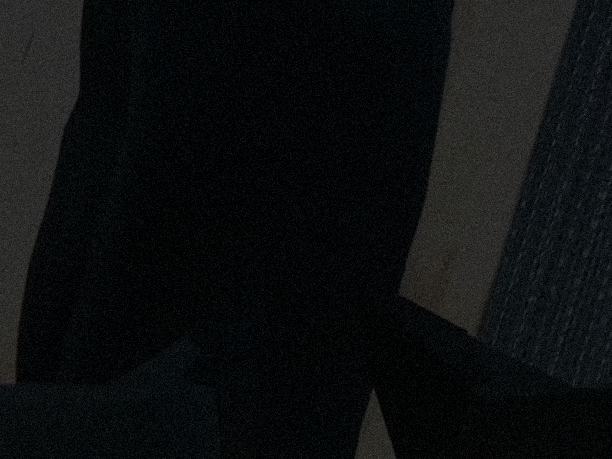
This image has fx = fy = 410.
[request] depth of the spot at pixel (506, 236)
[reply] The spot at pixel (506, 236) sits about 150 millimeters away.
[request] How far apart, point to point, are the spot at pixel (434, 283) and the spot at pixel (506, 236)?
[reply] About 30 millimeters apart.
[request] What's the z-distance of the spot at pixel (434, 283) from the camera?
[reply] Roughly 150 millimeters from the viewpoint.
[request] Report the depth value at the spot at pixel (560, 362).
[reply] Roughly 147 millimeters from the viewpoint.
